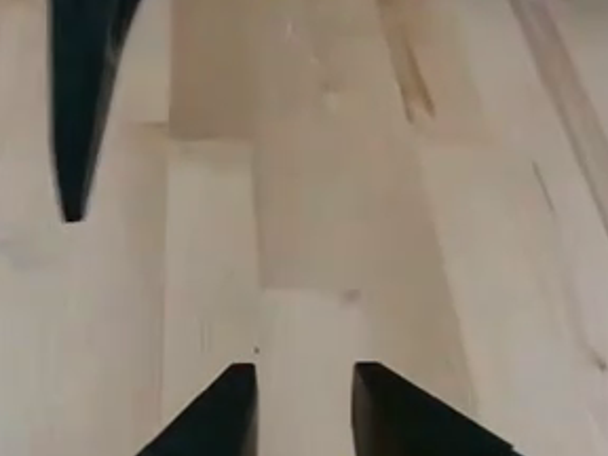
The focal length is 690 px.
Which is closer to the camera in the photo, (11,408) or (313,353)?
(11,408)

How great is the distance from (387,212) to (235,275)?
9.1cm

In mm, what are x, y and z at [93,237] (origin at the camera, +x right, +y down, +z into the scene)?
(-107, 5, 338)

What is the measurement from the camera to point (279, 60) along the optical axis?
0.434 m

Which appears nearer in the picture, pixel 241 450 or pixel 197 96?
pixel 241 450

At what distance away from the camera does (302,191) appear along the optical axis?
0.373m

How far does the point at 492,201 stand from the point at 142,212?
190 mm

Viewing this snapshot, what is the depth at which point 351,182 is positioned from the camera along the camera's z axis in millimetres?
381

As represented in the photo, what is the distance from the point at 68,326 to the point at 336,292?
0.129 meters

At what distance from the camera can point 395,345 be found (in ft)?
1.061

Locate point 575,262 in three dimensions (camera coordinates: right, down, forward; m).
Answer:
(0.139, 0.019, 0.367)

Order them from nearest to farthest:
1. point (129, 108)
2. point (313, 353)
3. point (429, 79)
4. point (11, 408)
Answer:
point (11, 408)
point (313, 353)
point (129, 108)
point (429, 79)

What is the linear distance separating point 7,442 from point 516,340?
0.773 ft

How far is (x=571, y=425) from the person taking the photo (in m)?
0.310

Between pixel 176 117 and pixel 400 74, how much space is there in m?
0.144

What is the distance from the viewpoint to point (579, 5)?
1.669ft

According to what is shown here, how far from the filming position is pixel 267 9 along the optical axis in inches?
18.25

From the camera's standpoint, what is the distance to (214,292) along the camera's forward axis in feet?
1.077

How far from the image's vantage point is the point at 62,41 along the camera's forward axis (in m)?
0.134

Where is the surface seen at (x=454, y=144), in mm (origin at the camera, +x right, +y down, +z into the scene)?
(86, -47, 409)

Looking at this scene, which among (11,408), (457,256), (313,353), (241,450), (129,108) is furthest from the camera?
(129,108)

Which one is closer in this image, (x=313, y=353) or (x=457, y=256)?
(x=313, y=353)

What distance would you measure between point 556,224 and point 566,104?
10.0 centimetres
